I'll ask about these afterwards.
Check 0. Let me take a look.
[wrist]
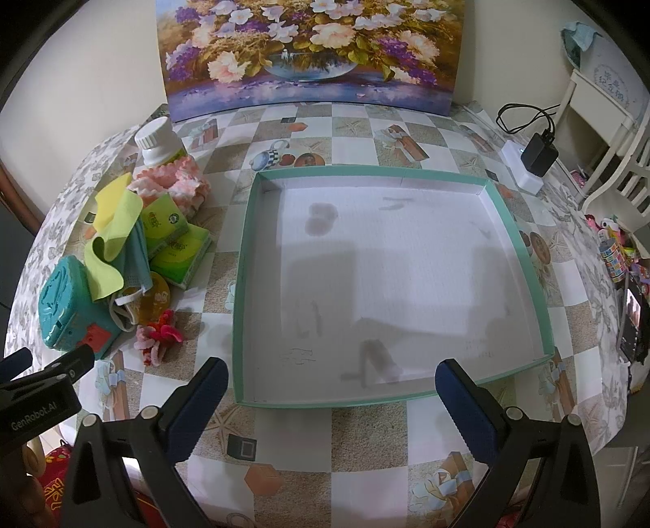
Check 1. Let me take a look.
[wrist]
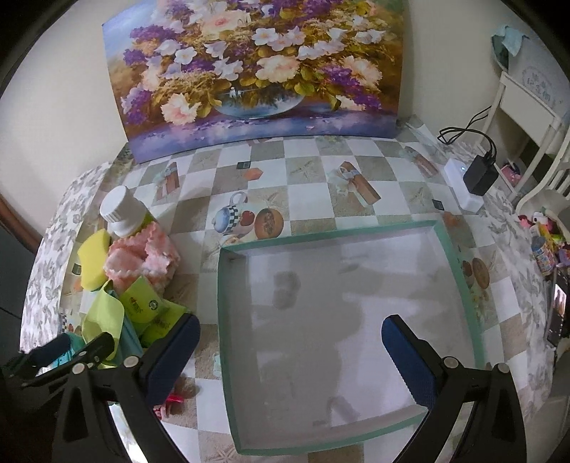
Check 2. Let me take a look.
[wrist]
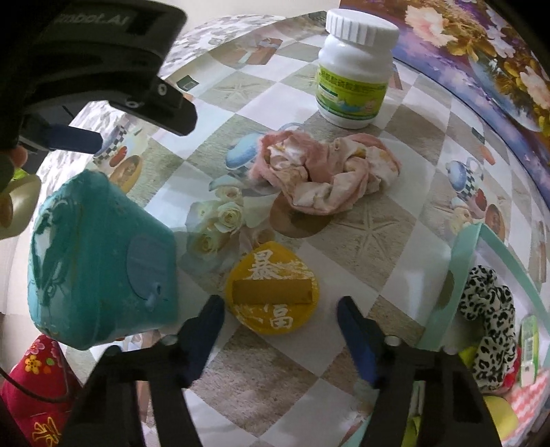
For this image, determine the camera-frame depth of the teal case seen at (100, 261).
5.9 centimetres.
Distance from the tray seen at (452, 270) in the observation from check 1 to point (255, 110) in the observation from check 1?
42.1 centimetres.
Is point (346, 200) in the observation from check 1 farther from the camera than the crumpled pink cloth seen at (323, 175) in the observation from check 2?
Yep.
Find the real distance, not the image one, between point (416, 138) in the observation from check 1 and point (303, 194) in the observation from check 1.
33.5 centimetres.
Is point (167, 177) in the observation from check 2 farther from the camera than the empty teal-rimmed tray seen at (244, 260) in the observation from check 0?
Nope.
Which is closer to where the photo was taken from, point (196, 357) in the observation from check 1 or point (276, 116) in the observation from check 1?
Point (196, 357) in the observation from check 1.
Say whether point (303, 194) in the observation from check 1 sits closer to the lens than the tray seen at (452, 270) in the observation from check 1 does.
Nope.
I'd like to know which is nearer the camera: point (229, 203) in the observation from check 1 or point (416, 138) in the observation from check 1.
Point (229, 203) in the observation from check 1.
